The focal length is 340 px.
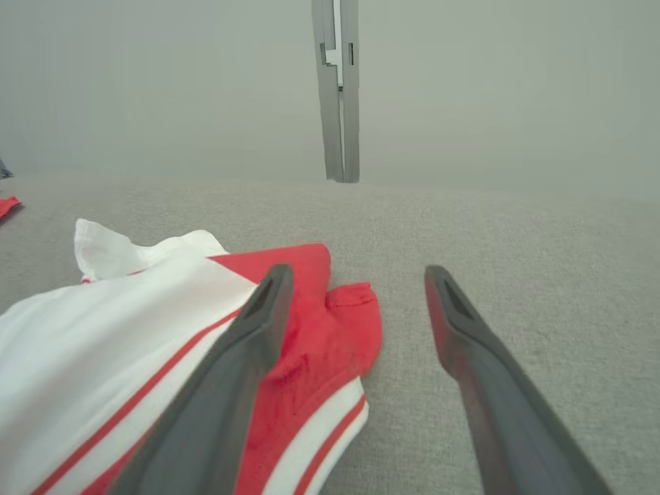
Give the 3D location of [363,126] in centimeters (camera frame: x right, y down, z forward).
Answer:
(6.7, -24.0, 66.7)

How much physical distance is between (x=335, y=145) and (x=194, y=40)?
331 mm

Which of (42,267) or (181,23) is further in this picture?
(181,23)

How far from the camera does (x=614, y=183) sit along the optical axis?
1.997 feet

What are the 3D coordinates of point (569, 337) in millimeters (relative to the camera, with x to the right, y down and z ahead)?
(153, 57, 208)

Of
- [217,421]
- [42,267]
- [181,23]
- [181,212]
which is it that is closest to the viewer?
[217,421]

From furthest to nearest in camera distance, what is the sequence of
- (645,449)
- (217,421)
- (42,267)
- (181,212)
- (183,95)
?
(183,95)
(181,212)
(42,267)
(645,449)
(217,421)

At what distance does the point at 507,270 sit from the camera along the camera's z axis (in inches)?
10.33

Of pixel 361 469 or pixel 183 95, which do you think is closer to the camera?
pixel 361 469

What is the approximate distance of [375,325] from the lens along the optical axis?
21.8 centimetres

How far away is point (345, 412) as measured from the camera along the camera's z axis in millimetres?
166

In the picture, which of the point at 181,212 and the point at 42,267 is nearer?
the point at 42,267

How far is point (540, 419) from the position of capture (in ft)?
0.192

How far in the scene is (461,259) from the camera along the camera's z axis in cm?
27.7

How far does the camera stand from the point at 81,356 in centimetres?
18.0

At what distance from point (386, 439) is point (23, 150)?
3.862 ft

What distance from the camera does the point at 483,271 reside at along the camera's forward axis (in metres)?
0.263

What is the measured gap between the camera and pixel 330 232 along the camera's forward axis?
32.1 centimetres

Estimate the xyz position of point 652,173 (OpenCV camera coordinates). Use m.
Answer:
(0.595, -0.137, 0.582)

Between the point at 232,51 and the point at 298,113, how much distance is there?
0.537 feet

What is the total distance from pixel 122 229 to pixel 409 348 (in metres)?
0.303

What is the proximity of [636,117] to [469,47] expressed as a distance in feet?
1.027

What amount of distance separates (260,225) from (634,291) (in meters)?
0.317
